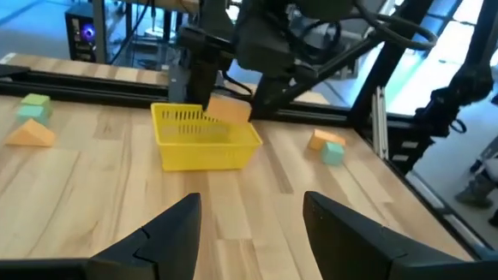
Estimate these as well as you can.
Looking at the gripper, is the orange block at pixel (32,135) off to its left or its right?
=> left
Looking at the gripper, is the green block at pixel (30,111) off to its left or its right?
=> left
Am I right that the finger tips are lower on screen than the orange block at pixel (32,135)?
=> yes
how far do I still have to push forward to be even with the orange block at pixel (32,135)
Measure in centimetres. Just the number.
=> 26.9
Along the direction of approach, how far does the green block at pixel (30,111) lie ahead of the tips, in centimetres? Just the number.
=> 30.2
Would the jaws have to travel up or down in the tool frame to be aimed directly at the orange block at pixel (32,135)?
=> down
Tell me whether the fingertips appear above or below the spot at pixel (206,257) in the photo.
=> above
